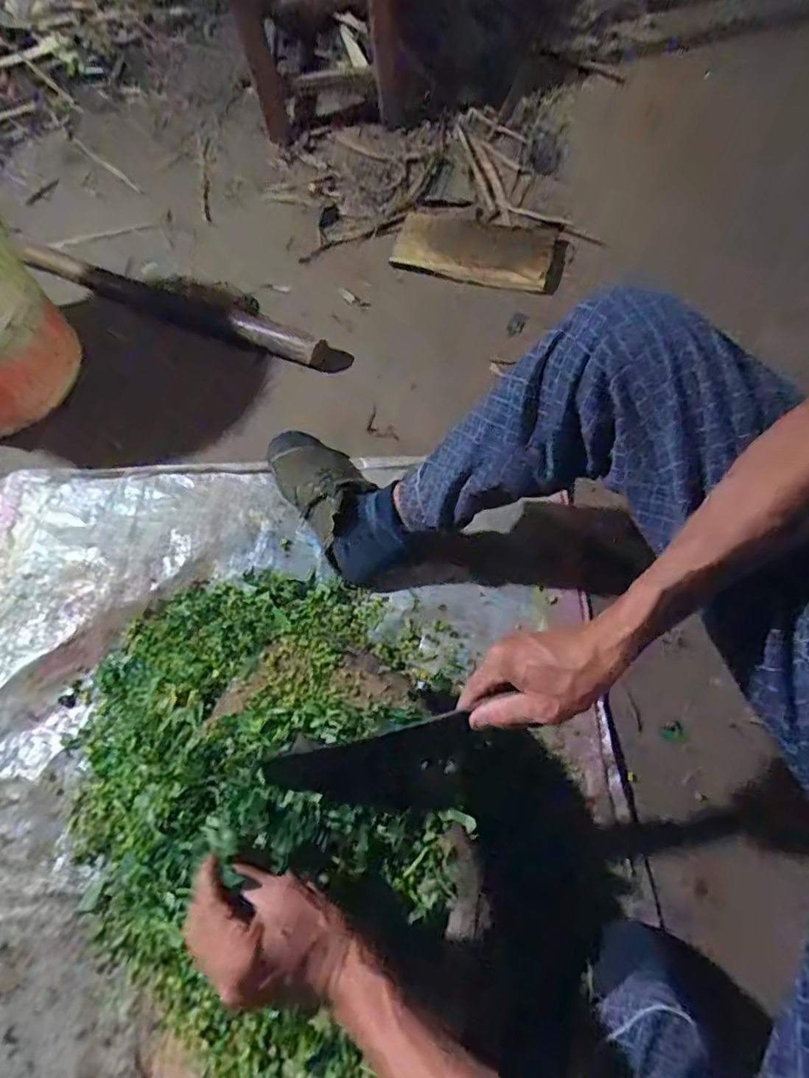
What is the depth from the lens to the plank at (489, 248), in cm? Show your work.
Edges: (397, 234), (564, 266)
Real size across the view ≈ 29.4 cm
Apparent size = sqrt((564 - 397)^2 + (266 - 234)^2) = 170 px
Focal length ≈ 580 px
Depth = focal length * real size / apparent size = 580 * 29.4 / 170 = 100.3 cm
